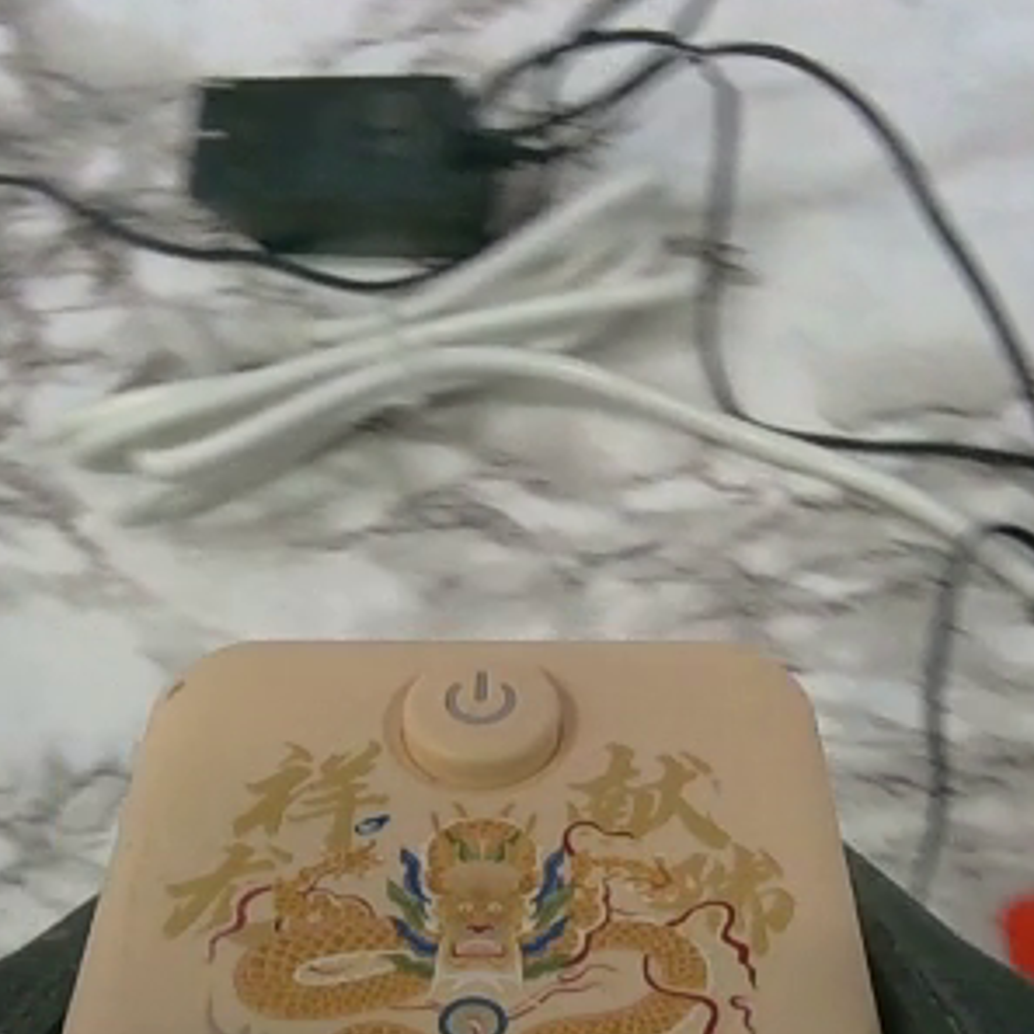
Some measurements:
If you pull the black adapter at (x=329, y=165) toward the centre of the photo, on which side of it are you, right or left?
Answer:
right
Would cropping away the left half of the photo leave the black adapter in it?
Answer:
no
